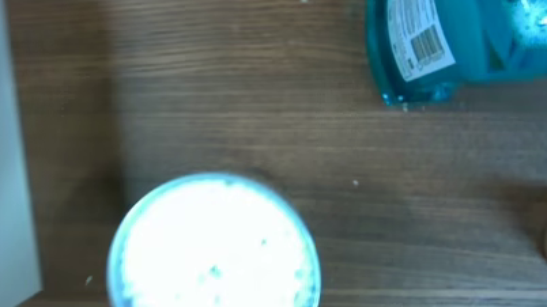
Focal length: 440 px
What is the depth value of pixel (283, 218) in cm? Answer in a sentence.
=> Pixel (283, 218) is at a depth of 16.1 cm.
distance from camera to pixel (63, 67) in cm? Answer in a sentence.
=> Seen from the camera, pixel (63, 67) lies at a depth of 24.1 cm.
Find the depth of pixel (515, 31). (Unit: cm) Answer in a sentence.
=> In this image, the depth of pixel (515, 31) is roughly 12.1 cm.
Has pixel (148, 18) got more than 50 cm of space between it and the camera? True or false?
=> false
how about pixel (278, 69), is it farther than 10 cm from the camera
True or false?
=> true
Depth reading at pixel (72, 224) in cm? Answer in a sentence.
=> Along the camera's viewing axis, pixel (72, 224) is 24.4 cm out.
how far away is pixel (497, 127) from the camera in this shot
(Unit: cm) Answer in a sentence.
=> Looking through the camera, pixel (497, 127) is about 23.7 cm away.
